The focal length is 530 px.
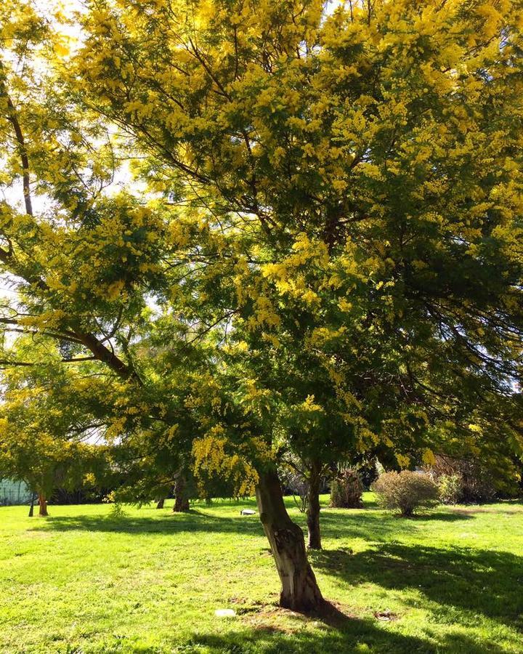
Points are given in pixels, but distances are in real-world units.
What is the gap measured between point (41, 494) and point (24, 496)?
25114mm

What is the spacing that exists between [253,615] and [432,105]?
631cm

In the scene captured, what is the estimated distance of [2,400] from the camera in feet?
19.8

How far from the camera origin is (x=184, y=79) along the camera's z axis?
17.8 ft

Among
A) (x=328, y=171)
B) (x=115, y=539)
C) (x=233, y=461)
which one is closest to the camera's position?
(x=233, y=461)

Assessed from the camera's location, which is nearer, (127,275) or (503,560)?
(127,275)

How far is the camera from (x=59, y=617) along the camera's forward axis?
6.73m

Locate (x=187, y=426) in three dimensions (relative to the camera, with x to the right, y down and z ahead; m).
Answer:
(-0.67, 0.91, 4.80)

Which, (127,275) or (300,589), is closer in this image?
(127,275)

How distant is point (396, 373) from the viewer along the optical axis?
19.3 ft

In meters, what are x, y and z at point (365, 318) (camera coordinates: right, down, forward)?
(1.08, -0.09, 5.47)

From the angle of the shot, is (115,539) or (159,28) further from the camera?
(115,539)

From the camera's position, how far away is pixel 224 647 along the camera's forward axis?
219 inches

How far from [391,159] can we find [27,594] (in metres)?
7.87

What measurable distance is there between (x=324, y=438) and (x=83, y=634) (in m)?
3.89

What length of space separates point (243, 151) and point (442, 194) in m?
2.04

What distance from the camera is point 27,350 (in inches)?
253

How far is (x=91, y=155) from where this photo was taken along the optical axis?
6160 mm

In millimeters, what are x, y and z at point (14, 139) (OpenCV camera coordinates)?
(-2826, -2152, 6027)

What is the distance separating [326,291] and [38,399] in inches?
130

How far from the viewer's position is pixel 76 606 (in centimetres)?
721

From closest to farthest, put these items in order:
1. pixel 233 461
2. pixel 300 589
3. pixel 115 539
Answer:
1. pixel 233 461
2. pixel 300 589
3. pixel 115 539

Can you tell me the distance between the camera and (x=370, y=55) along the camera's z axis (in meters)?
5.00
